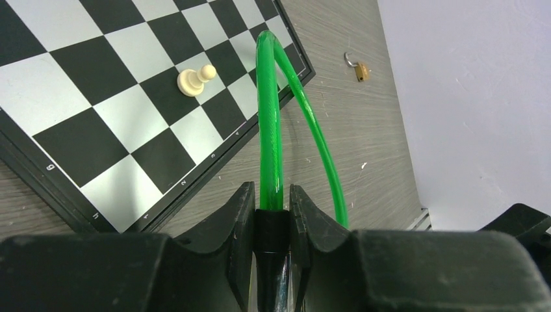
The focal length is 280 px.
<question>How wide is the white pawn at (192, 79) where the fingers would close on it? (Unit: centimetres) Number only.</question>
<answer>1.8</answer>
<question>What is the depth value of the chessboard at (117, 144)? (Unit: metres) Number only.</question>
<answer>0.176</answer>
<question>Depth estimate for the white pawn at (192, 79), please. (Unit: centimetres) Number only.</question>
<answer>21.1</answer>
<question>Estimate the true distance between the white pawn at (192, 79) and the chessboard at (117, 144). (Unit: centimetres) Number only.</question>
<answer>7.1</answer>
